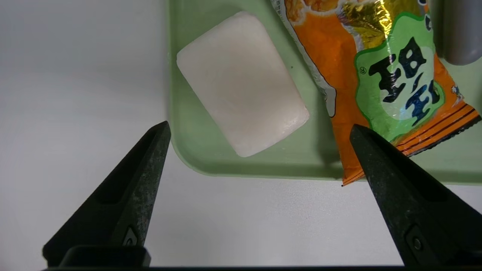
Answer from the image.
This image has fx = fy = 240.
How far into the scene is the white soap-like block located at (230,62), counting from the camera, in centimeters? 15.5 cm
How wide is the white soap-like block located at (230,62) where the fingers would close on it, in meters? 0.059 m
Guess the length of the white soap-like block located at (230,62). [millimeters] 86 mm
